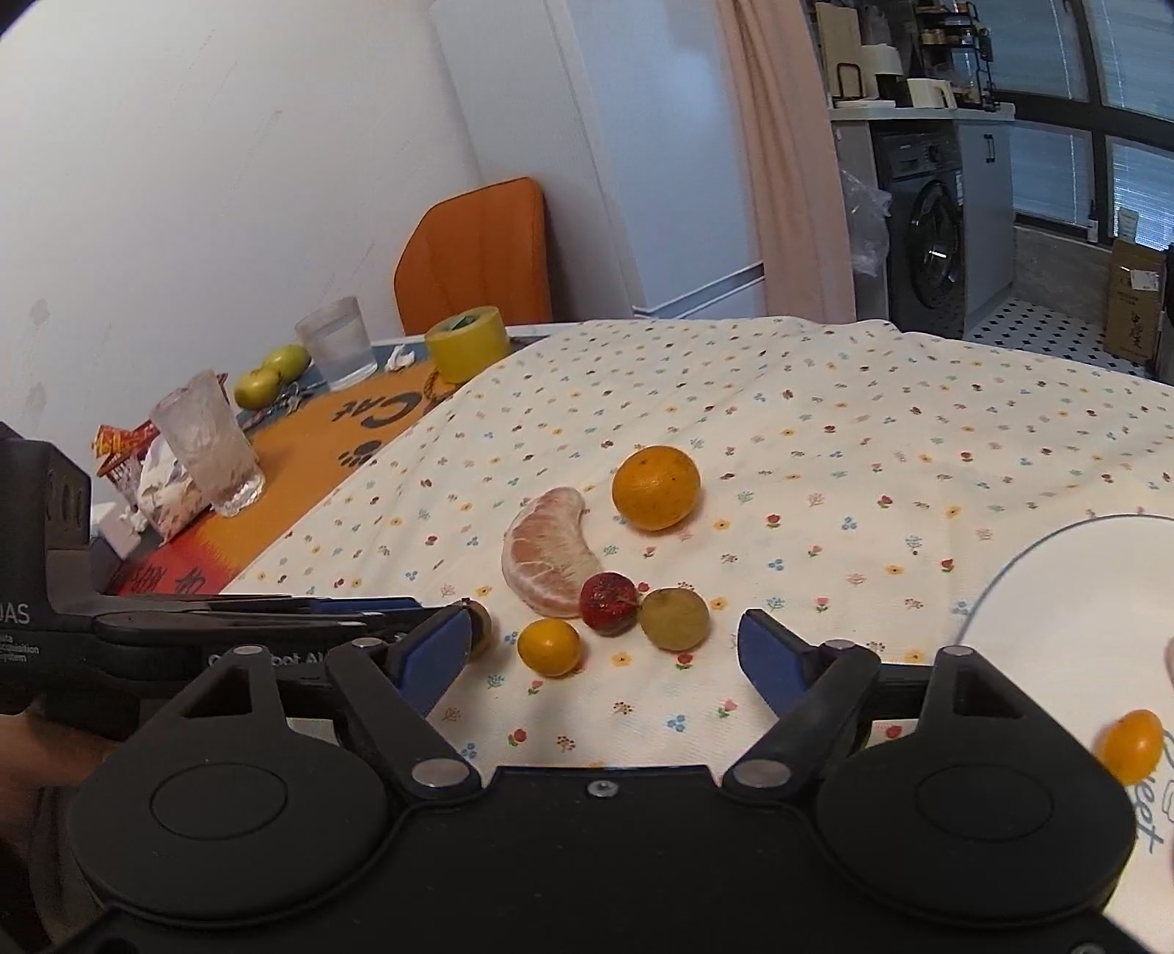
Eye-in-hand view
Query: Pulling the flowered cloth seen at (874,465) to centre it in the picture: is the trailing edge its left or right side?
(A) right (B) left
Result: A
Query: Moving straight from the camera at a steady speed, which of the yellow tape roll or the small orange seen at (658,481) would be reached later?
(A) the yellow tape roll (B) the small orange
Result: A
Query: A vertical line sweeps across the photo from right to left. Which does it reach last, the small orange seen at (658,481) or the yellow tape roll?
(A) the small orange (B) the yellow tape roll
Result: B
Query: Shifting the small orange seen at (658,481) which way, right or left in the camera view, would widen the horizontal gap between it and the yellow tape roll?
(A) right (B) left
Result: A
